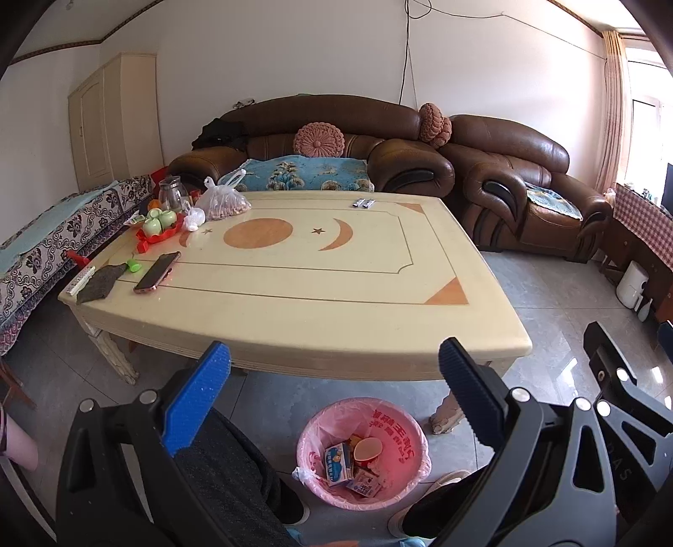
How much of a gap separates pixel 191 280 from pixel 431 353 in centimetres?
53.9

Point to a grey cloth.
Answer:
(99,284)

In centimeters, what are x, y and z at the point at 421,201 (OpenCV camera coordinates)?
(33.7, -27.6, 97.1)

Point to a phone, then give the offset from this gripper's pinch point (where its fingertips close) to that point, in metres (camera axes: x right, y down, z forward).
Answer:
(157, 272), offset (-0.453, -0.029, 0.410)

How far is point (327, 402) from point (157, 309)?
59.5 cm

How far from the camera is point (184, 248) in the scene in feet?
2.208

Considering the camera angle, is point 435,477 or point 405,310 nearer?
point 405,310

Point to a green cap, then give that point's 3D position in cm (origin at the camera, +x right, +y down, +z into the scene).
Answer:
(133, 265), at (-57.1, -1.4, 56.6)

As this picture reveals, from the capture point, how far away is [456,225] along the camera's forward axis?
31.40 inches

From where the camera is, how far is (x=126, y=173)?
1.850 meters

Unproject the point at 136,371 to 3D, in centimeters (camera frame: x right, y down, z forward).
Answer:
(-82.7, 41.8, 77.0)

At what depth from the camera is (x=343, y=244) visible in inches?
26.70

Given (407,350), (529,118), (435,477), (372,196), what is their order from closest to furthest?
(407,350) < (435,477) < (372,196) < (529,118)

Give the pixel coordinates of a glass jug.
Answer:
[173,195]

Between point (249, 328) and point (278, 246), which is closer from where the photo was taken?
point (249, 328)

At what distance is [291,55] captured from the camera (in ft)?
5.426

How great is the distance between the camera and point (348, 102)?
67.38 inches

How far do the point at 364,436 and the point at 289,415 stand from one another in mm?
277

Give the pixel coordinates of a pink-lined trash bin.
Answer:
(402,434)

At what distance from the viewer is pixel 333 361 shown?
0.408 metres

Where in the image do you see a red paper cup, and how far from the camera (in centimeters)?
[367,449], 54.4 centimeters

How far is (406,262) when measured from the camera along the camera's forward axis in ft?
2.004

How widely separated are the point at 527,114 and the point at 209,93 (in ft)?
10.090
